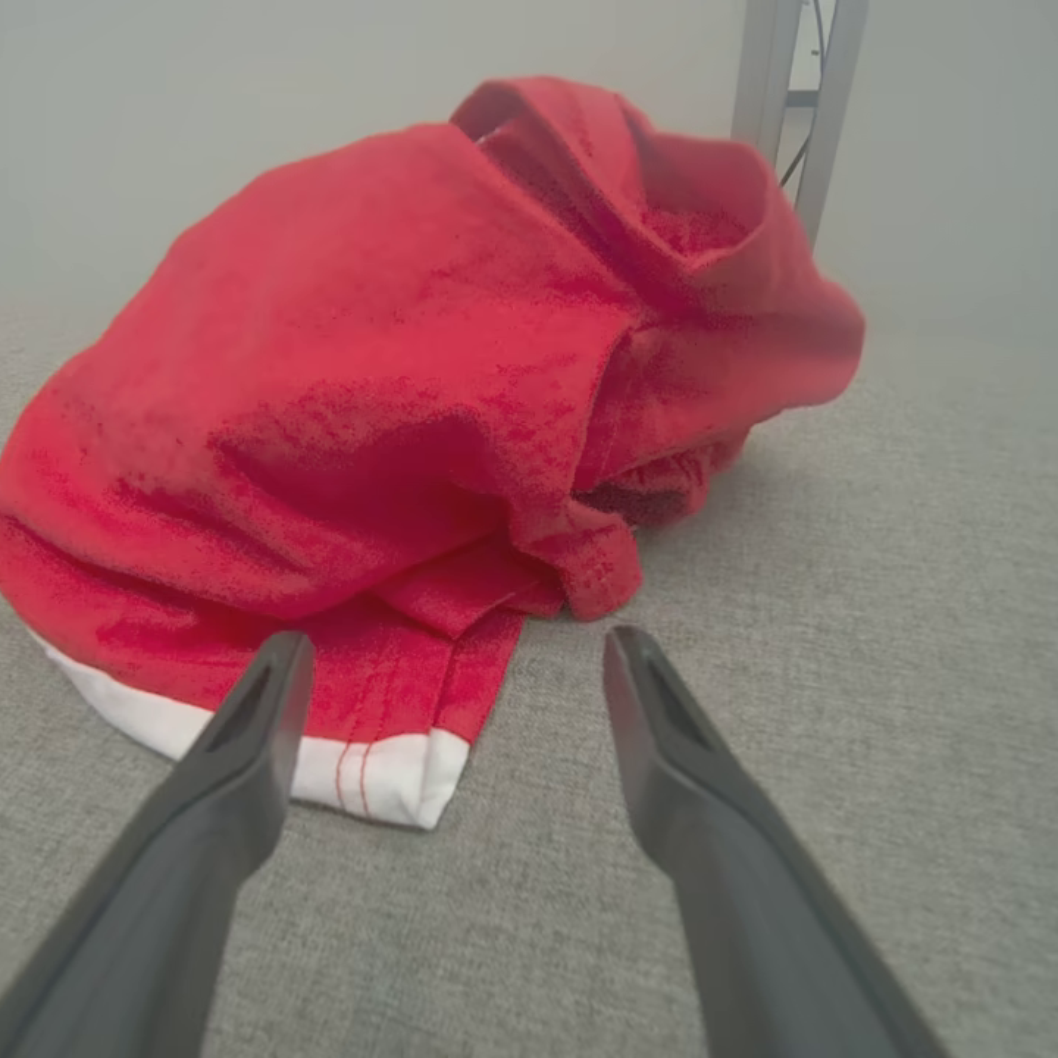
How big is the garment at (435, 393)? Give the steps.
Actual size ≈ 15.7 cm
Edge pixels: (119, 731), (678, 135)
Size in pixels = √((678 − 119)² + (731 − 135)²) = 817 px
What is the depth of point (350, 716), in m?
0.144
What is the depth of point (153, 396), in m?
0.140
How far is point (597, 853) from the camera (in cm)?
12.6
